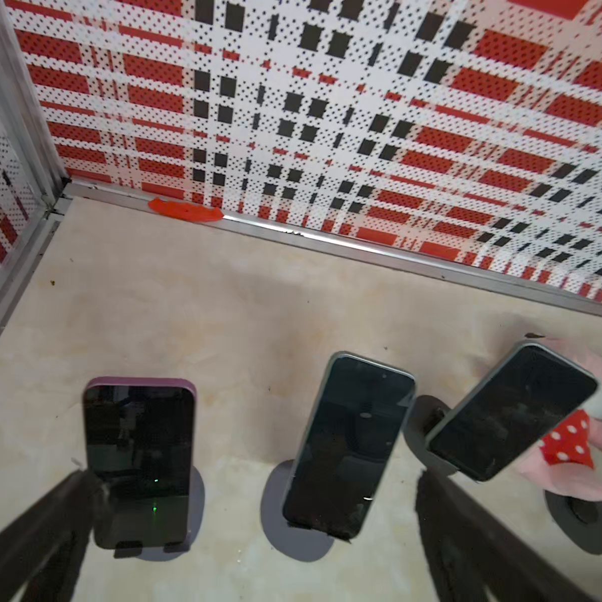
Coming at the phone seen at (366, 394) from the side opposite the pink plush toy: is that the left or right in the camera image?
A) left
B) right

A) left

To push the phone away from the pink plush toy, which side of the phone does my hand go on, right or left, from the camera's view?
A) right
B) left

A) right

